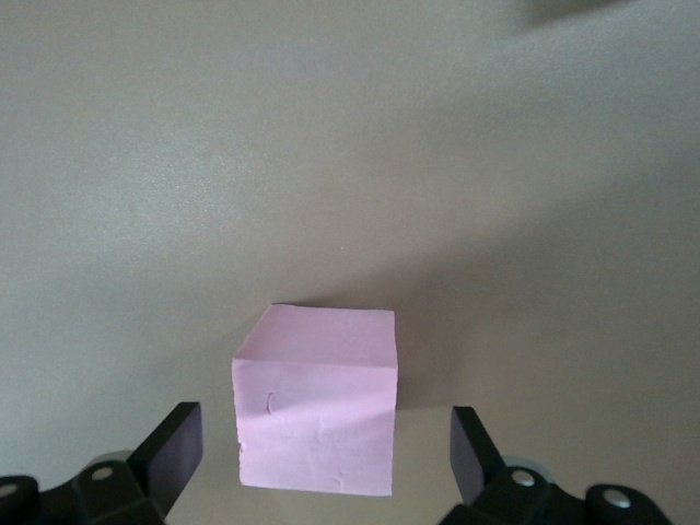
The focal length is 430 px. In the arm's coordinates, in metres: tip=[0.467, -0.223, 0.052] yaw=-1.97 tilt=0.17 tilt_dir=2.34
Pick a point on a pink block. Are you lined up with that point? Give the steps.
Pink block: pixel (315, 399)
Where the gripper would land: (326, 427)
Offset right in the image ~ -0.005 m
Offset up in the image ~ 0.013 m
Image right, in the arm's axes = (cos(yaw), sin(yaw)) = (cos(-1.97), sin(-1.97)) = (-0.389, -0.921)
Image up, in the arm's axes = (-sin(yaw), cos(yaw)) = (0.921, -0.389)
Move = offset right * image right + offset up * image up = -0.005 * (-0.389, -0.921) + 0.013 * (0.921, -0.389) = (0.014, 0.000) m
New position = tip + move = (0.467, -0.223) + (0.014, 0.000) = (0.481, -0.223) m
Distance to move = sqrt(0.014**2 + 0.000**2) = 0.014 m
Lined up (within 0.02 m)? 0.014 < 0.02, so yes
